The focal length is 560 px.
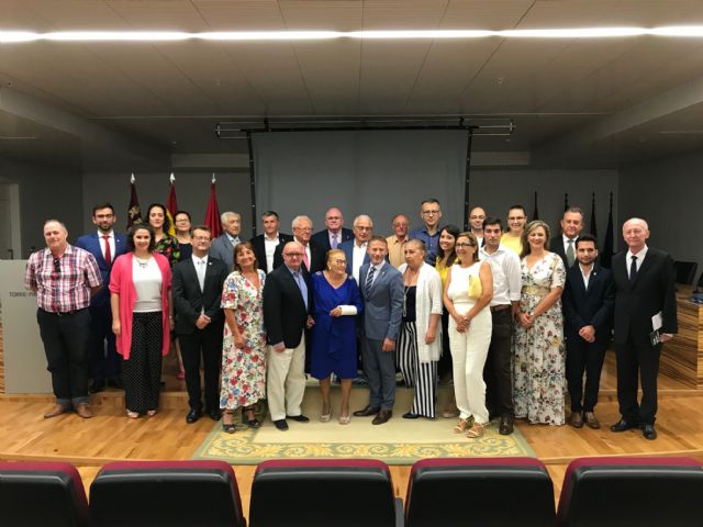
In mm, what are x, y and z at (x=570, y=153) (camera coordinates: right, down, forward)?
(3371, -1698, 8656)

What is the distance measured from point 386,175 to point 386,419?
3640 mm

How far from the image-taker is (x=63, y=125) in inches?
255

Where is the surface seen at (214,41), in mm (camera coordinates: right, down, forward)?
(-988, -1607, 4066)

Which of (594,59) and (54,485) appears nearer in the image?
(54,485)

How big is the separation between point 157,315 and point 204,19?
2.10 meters

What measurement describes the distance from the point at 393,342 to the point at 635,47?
290cm

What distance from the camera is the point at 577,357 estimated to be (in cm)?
405

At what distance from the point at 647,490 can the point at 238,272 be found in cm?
294

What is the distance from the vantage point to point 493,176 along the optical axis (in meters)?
10.9

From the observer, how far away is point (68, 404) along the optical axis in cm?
446

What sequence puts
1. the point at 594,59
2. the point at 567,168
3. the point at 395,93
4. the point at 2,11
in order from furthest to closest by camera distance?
the point at 567,168
the point at 395,93
the point at 594,59
the point at 2,11

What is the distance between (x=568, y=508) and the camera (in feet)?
4.96

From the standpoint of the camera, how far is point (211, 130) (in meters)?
7.72

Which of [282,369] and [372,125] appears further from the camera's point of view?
[372,125]

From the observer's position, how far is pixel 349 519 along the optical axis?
4.87 ft

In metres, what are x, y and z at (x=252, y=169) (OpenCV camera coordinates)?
(-1.22, -1.15, 6.89)

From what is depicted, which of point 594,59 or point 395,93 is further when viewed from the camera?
point 395,93

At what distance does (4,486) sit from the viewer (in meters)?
1.45

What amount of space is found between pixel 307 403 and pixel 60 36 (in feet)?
10.6

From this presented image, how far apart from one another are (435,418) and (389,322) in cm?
87

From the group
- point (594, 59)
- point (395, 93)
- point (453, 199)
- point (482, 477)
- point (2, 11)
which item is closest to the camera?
point (482, 477)

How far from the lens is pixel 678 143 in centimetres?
752
